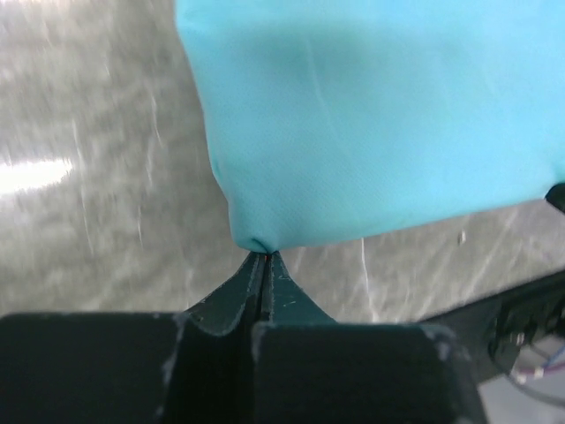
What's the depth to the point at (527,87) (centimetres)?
19.9cm
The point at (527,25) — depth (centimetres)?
18.9cm
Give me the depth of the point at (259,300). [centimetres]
9.0cm
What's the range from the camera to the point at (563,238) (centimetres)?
32.5cm
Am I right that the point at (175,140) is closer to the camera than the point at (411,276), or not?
yes
